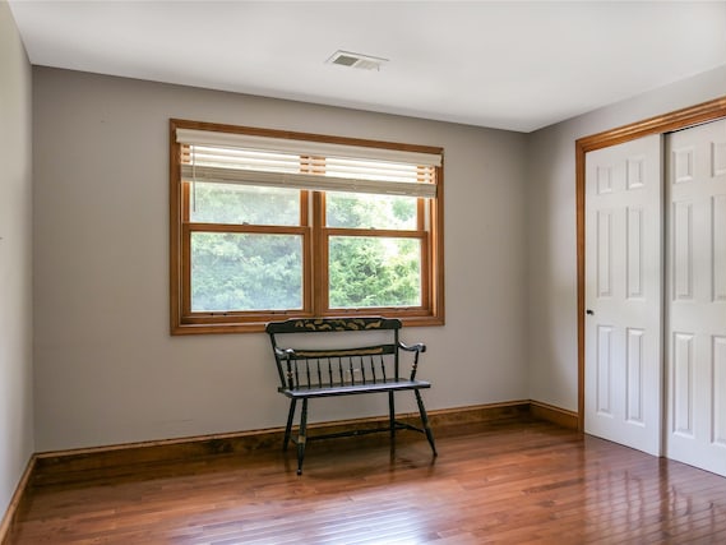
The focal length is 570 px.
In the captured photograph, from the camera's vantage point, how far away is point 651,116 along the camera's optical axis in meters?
3.60

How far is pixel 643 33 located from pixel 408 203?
196cm

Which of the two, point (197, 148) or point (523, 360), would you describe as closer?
point (197, 148)

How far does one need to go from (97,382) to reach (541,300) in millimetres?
3248

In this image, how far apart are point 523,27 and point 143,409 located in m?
2.98

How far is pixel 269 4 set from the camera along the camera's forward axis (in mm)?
2508

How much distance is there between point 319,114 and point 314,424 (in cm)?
213

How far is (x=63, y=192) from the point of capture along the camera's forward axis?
3285 millimetres

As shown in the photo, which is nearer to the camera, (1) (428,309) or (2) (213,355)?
(2) (213,355)

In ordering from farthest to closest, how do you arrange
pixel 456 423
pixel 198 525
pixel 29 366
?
pixel 456 423
pixel 29 366
pixel 198 525

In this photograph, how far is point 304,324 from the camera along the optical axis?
3.79 meters

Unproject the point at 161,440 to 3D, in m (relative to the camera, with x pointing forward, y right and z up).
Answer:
(3.48, -1.23, -1.03)

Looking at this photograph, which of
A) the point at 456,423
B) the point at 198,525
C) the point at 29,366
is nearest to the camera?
the point at 198,525

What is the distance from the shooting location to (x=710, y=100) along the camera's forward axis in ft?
10.6

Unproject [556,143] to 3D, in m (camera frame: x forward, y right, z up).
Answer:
(4.38, 1.50, 1.00)

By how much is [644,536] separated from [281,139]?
3.01 meters

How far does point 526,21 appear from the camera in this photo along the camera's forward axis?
2634 millimetres

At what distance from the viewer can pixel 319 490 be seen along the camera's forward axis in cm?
300

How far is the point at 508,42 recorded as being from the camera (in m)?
2.88

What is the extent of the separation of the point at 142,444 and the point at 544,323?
304cm

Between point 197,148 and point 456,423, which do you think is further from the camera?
point 456,423

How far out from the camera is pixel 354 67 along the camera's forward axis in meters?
3.22

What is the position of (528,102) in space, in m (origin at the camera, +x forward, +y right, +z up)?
(3.85, 1.13, 1.15)
